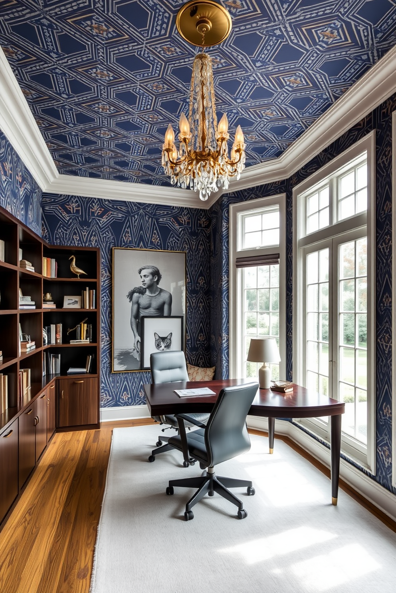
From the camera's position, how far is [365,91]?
2.58 meters

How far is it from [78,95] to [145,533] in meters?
3.15

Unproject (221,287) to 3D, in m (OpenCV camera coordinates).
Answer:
(0.29, -0.11, 4.49)

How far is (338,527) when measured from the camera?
7.67 ft

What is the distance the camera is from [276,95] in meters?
2.75

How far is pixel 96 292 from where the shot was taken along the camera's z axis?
438 cm

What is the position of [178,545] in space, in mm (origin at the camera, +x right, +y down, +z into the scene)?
(-117, 1510, 2152)

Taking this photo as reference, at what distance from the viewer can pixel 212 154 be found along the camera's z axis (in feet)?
7.06

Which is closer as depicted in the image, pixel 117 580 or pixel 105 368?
pixel 117 580

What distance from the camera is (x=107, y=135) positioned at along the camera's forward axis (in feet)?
11.1

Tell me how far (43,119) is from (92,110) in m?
0.47

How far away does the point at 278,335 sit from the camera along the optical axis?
13.4ft

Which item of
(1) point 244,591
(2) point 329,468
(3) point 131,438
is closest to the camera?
(1) point 244,591

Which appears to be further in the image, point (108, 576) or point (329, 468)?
point (329, 468)

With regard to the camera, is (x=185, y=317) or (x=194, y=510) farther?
(x=185, y=317)

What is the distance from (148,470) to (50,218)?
126 inches

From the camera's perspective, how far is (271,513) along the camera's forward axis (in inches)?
98.3

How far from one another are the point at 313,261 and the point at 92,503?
2907 mm

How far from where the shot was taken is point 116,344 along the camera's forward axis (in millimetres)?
4684

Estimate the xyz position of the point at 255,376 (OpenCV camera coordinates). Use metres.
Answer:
(0.70, 0.98, 4.33)

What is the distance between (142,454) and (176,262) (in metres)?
2.50

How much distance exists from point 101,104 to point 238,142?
1.33m

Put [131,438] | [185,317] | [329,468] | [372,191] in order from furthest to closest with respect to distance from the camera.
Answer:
1. [185,317]
2. [131,438]
3. [329,468]
4. [372,191]
